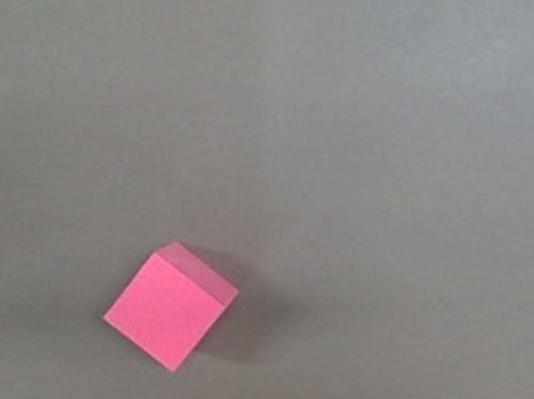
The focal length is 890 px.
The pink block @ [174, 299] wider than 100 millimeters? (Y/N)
N
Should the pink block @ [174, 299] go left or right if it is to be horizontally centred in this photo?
right
